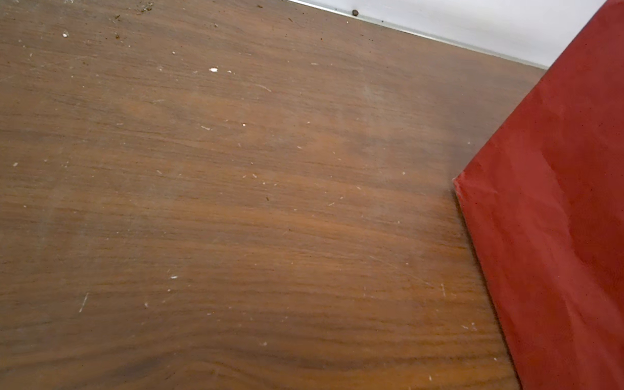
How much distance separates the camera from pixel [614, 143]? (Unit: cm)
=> 14.5
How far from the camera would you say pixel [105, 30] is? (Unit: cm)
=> 30.5
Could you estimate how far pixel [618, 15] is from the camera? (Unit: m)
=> 0.147
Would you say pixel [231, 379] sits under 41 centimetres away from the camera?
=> Yep
